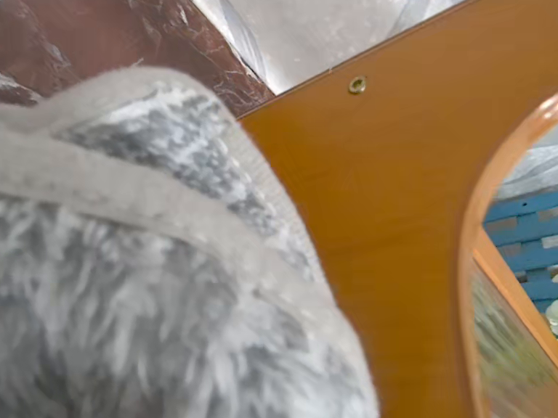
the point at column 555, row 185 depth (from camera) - 0.652 m
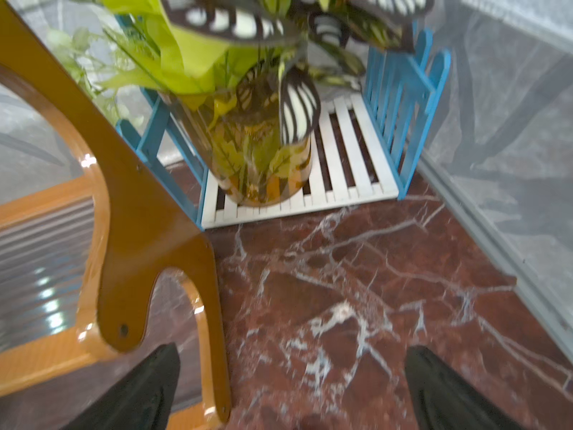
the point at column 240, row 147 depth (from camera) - 0.276 m
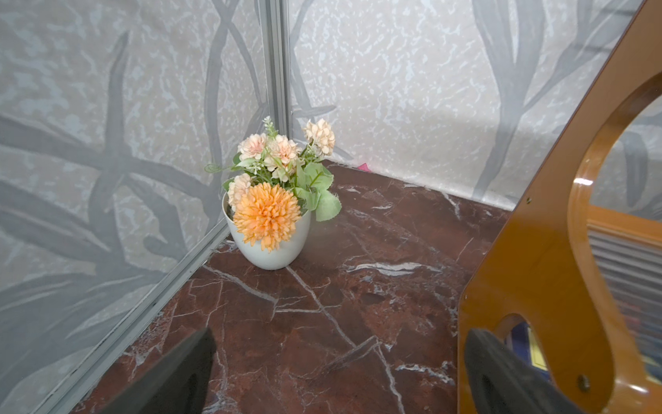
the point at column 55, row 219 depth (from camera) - 0.242 m
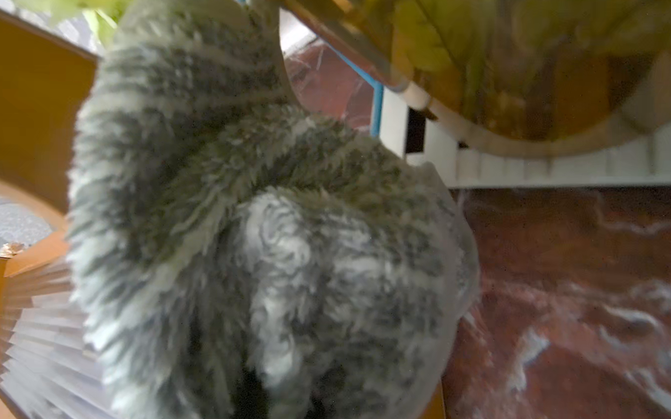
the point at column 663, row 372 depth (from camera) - 0.166 m
